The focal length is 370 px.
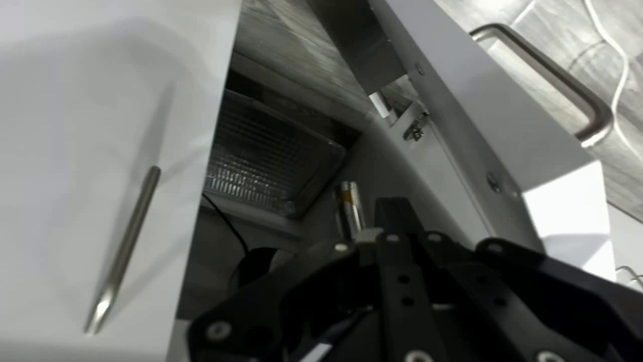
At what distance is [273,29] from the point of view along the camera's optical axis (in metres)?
0.835

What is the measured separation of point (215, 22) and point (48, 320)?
447 millimetres

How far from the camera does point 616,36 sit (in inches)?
36.85

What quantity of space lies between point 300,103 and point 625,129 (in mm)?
1024

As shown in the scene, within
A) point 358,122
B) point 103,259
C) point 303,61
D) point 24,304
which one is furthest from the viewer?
point 358,122

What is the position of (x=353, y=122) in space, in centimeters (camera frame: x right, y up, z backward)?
(8.3, 16.5, -103.3)

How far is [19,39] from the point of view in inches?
11.49

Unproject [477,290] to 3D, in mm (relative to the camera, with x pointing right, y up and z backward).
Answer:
(39, -28, -93)

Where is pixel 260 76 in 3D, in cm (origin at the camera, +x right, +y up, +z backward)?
(-15.5, 26.0, -90.8)

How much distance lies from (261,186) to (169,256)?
2.893ft

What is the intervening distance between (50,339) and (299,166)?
0.919 m

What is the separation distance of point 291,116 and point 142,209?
80.0 cm

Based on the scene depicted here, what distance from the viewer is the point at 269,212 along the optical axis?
44.32 inches

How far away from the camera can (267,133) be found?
99.7 centimetres

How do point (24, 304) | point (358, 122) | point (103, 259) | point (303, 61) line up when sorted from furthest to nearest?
point (358, 122)
point (303, 61)
point (103, 259)
point (24, 304)

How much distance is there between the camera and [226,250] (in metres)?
0.951

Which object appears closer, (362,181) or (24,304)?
(24,304)

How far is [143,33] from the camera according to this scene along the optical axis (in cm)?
39.6

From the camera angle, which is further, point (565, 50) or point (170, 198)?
point (565, 50)

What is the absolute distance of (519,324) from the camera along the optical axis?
80 mm

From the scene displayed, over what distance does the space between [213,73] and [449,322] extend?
15.76 inches

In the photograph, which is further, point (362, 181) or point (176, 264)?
point (362, 181)

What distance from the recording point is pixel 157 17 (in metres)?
0.437
